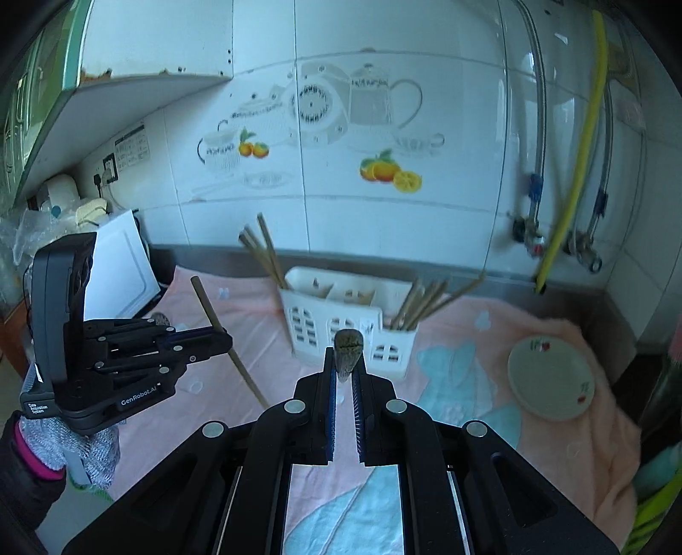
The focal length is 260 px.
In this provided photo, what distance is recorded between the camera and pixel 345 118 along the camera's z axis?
34.2cm

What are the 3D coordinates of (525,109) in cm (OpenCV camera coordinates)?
(28.1, -27.3, 25.0)

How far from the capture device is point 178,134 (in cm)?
40.6

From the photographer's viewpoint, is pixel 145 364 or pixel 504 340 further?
pixel 504 340

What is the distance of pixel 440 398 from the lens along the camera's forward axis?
0.353m

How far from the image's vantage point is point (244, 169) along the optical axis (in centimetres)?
43.0

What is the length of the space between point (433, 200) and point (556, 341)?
35.5 cm

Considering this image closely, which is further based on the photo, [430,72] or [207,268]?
[207,268]

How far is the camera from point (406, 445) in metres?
0.058

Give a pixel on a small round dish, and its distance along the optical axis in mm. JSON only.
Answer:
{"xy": [550, 380], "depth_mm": 324}

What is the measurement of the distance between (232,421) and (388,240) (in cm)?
38.7

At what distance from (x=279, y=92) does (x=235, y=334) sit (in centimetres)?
44.6

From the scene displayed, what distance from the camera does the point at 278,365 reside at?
41.8 cm

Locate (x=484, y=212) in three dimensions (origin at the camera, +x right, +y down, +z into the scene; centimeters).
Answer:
(23.7, -12.8, 37.0)

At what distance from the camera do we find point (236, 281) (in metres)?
0.552

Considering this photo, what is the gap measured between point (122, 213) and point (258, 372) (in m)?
0.490

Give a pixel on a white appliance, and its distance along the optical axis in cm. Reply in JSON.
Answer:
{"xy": [123, 264], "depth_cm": 46.3}

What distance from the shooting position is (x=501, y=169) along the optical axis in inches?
12.64

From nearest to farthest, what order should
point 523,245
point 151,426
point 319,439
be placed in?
point 319,439 < point 151,426 < point 523,245
